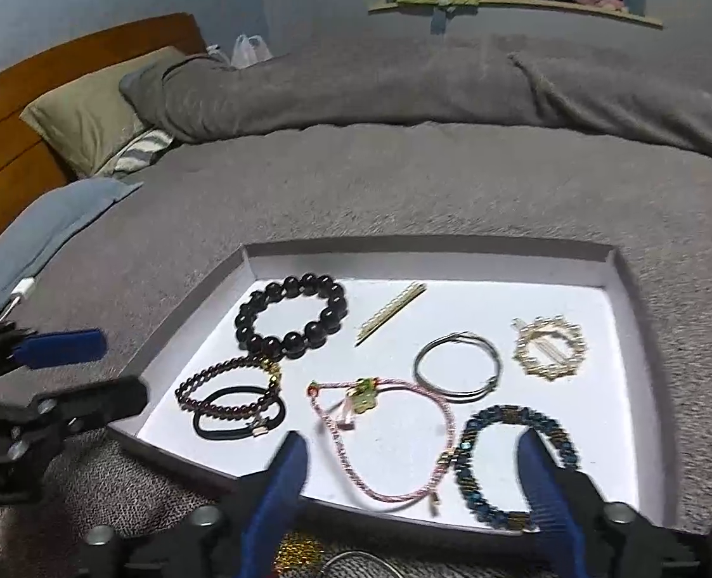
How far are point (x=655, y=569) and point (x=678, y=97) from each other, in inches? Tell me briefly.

The actual distance between point (x=655, y=569) and point (x=678, y=97) is close to 30.0 in.

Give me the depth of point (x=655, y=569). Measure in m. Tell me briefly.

Along the camera's viewing axis, point (x=655, y=569) is 0.042 m out.

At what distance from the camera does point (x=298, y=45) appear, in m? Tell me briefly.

Point (x=298, y=45) appears at a camera distance of 2.075 m.

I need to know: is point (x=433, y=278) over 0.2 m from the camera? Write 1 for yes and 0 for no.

1

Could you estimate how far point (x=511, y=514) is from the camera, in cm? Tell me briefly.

The estimated depth of point (x=511, y=514) from the camera is 13.1 cm.

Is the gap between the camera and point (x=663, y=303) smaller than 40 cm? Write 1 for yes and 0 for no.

1

